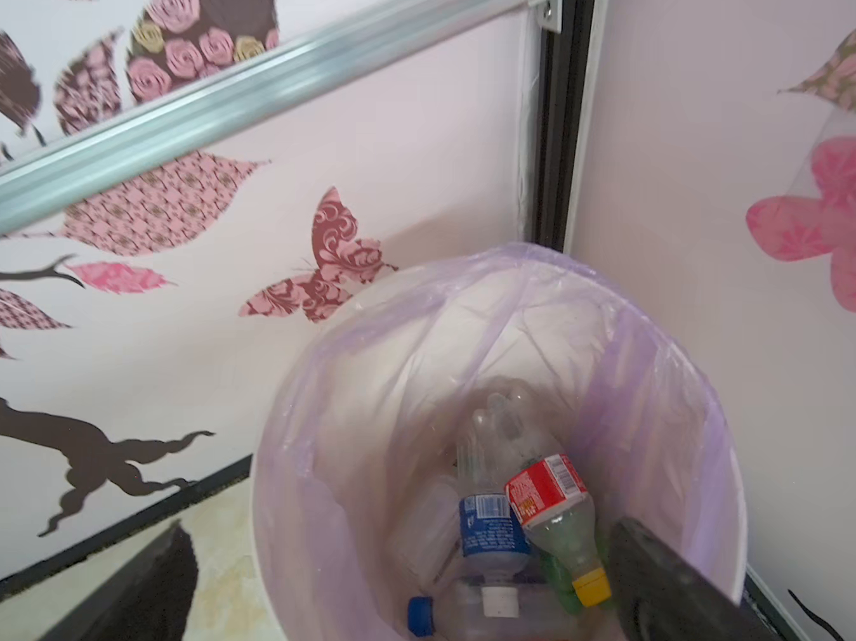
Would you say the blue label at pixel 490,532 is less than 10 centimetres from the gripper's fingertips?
No.
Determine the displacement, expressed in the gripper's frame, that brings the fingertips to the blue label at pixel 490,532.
Right by 8.4 centimetres; down by 25.5 centimetres; forward by 18.9 centimetres.
